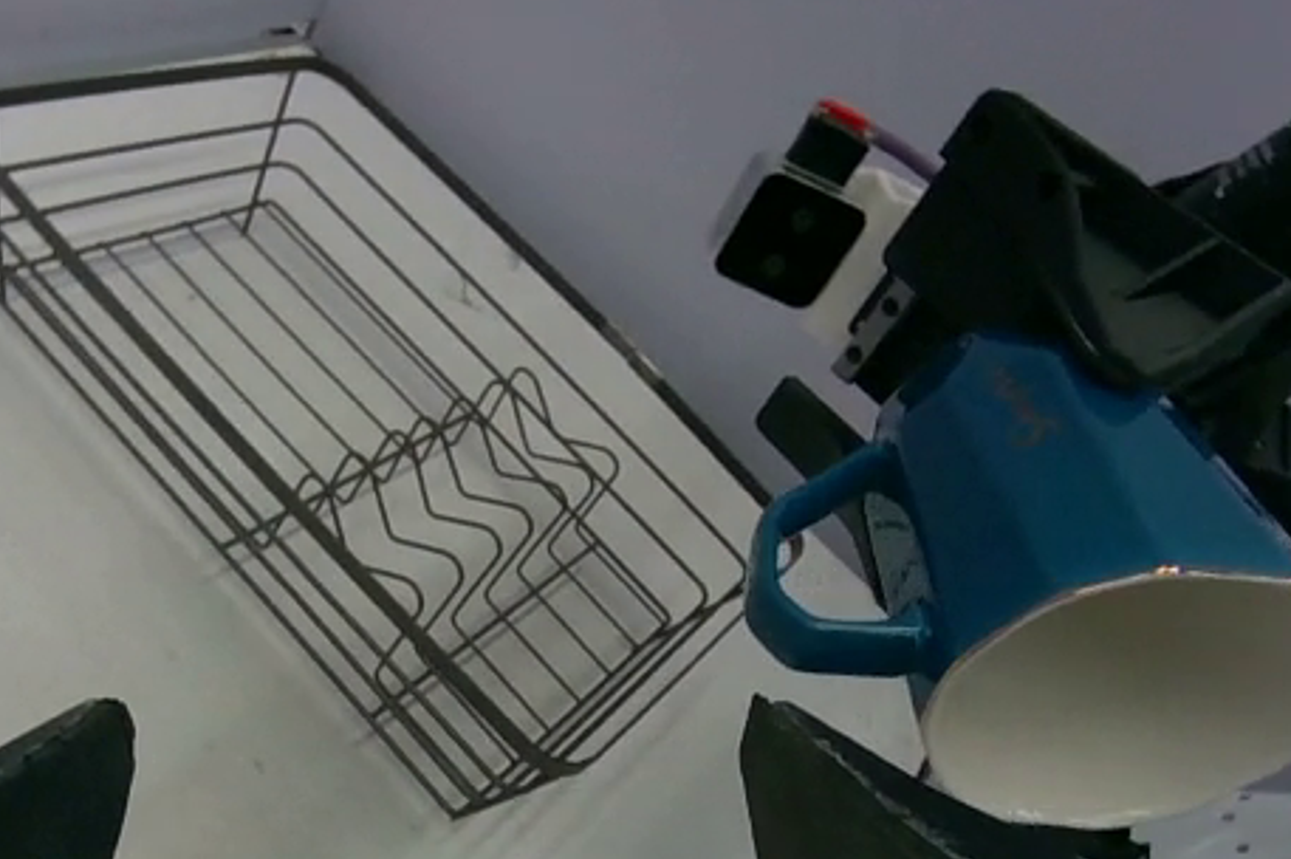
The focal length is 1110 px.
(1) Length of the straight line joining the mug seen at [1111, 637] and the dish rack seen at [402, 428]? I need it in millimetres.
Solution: 496 millimetres
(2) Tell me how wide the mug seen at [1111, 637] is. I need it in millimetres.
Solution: 116 millimetres
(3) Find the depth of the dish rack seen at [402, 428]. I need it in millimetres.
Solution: 669 millimetres
